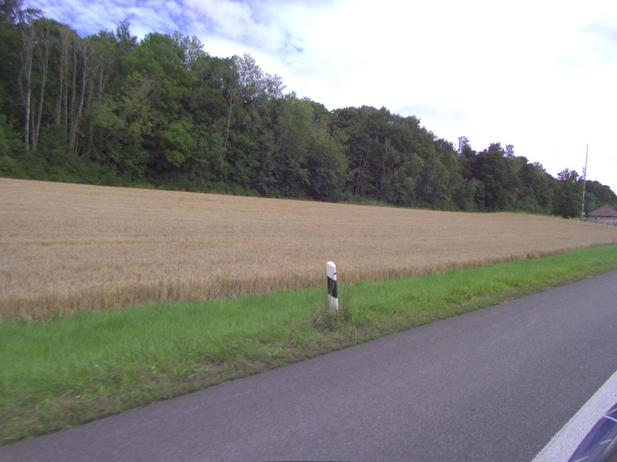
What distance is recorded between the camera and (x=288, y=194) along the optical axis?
7988 centimetres

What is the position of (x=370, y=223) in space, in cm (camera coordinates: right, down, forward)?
(594, -73, 3688)

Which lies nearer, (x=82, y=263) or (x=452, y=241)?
(x=82, y=263)

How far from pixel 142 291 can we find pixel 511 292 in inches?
341

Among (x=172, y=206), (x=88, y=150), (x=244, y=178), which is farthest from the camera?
(x=244, y=178)

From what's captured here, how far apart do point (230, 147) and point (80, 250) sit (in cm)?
5904

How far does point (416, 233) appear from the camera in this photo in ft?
106

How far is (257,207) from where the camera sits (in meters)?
43.2

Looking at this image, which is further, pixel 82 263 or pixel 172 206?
pixel 172 206

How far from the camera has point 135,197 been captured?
123ft

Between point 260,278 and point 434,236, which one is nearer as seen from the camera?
point 260,278

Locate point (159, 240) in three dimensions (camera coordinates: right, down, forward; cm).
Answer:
(-624, 38, 1600)

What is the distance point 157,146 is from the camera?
59616mm

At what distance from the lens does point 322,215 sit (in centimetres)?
4236

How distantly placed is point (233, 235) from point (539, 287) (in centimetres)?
1389

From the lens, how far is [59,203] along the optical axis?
2585 cm

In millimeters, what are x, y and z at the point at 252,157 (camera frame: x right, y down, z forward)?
(-10376, -13033, 70148)

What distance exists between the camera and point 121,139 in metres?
58.0

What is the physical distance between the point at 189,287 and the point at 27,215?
1378 cm

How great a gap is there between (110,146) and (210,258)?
50.5m

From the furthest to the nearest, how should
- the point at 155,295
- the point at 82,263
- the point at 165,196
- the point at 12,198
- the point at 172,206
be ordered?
the point at 165,196, the point at 172,206, the point at 12,198, the point at 82,263, the point at 155,295

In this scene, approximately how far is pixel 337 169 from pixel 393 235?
52863 mm

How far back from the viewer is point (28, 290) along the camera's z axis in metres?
8.12
